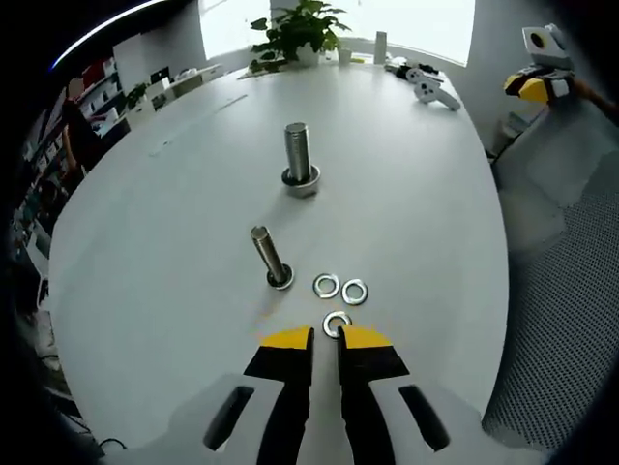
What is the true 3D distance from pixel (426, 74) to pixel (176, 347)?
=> 144.0 cm
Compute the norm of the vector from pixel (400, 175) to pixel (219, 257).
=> 20.5 cm
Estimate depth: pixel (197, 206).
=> 19.6 cm
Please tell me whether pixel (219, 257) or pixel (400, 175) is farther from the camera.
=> Pixel (400, 175)
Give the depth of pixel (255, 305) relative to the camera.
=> 13.8 cm
